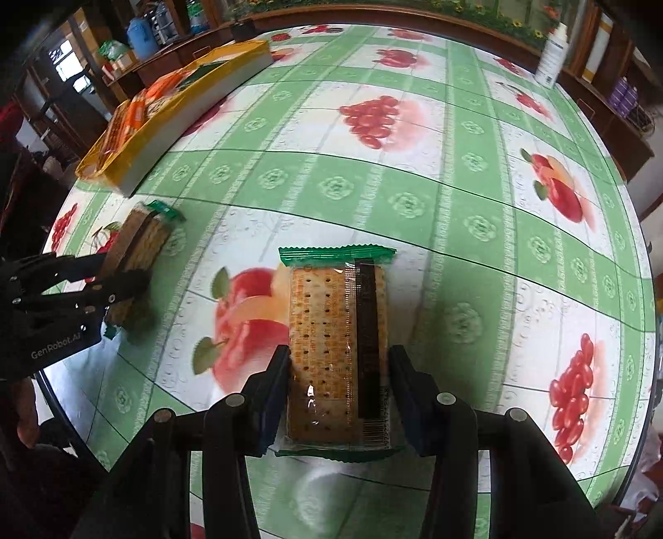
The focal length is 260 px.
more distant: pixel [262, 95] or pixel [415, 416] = pixel [262, 95]
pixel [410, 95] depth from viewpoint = 8.2 inches
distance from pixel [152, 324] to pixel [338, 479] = 6.0 inches
